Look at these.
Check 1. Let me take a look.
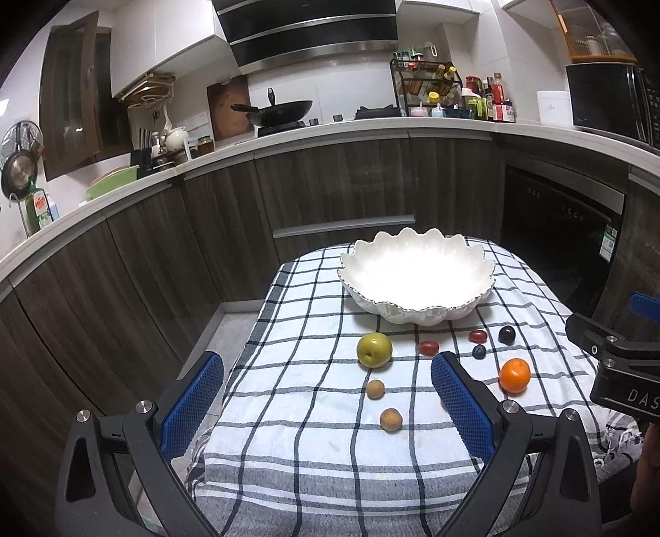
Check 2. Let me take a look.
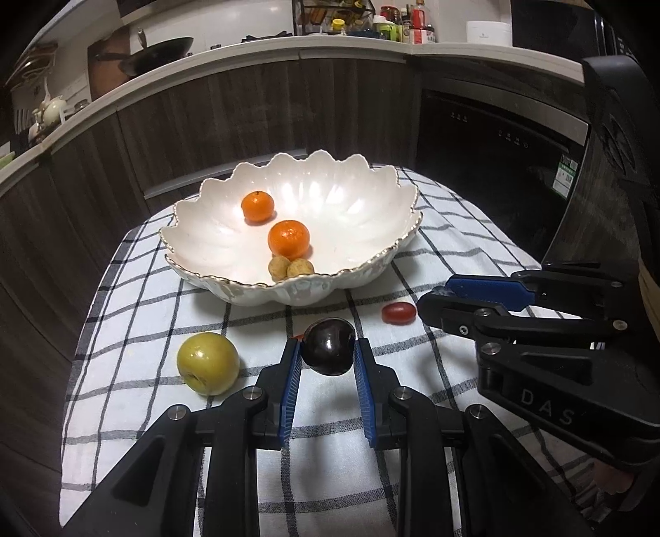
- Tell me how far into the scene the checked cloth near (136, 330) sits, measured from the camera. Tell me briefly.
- 212 millimetres, roughly.
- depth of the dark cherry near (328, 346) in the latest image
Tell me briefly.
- Looks like 110 millimetres.
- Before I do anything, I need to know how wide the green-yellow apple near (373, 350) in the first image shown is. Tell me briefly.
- 47 millimetres, roughly.
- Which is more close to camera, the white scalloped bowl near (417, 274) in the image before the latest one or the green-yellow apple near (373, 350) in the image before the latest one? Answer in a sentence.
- I'd say the green-yellow apple.
